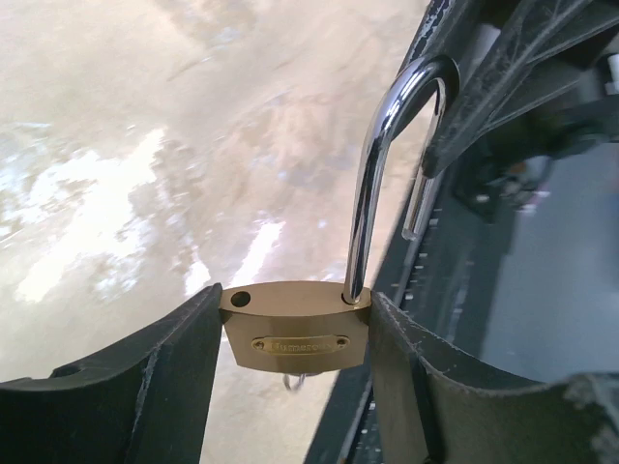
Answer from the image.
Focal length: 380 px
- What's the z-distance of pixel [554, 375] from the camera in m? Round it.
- 0.48 meters
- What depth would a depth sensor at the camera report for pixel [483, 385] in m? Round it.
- 0.06 meters
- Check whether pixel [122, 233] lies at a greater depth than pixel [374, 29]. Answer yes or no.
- No
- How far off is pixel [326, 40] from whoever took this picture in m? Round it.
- 0.39 meters
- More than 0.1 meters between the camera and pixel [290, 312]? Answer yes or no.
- Yes
